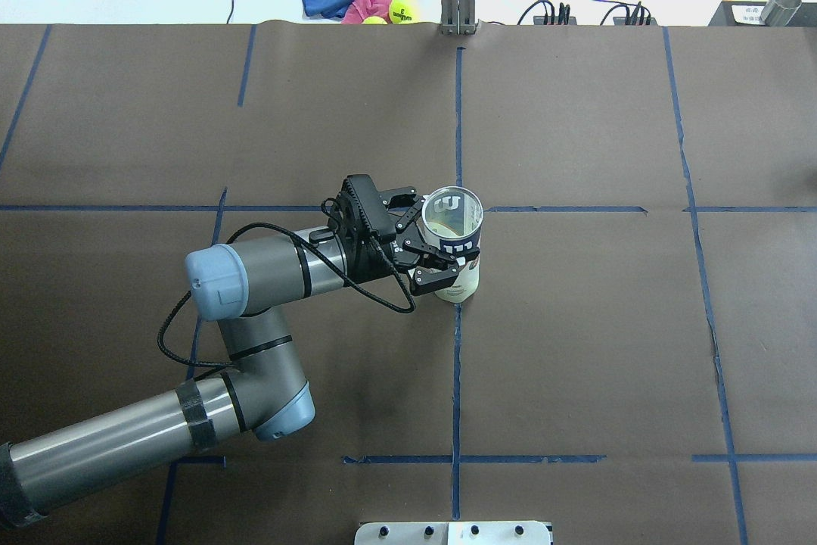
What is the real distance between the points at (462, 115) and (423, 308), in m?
0.373
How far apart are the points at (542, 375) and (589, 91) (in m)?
0.539
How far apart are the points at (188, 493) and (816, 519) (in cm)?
87.1
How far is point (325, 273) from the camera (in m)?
0.576
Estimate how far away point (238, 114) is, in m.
0.963
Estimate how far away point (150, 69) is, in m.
0.996
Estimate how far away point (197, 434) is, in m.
0.576
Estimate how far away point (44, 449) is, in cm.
51.7
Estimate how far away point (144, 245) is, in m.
0.867
